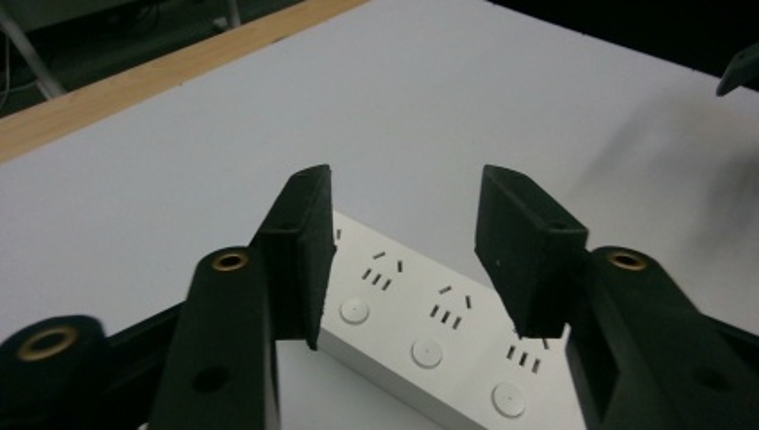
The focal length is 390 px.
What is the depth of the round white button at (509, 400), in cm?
18.3
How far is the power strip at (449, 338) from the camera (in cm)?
20.3
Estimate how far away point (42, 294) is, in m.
0.24
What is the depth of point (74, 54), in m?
1.57
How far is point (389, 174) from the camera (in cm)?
31.2
